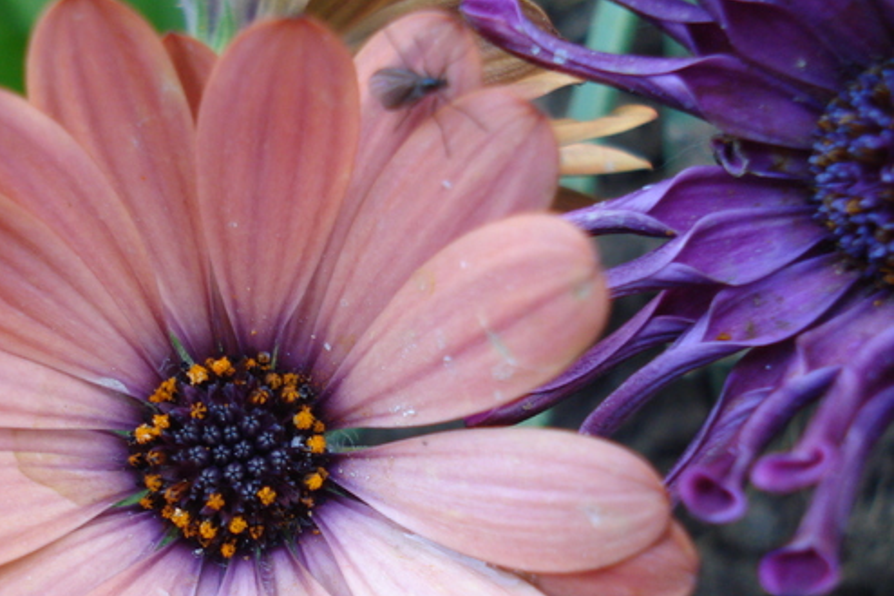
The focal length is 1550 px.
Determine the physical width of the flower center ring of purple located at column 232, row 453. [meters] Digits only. 0.015
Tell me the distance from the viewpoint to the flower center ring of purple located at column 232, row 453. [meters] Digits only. 0.120
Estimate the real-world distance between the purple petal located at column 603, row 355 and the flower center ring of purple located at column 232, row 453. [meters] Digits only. 0.030
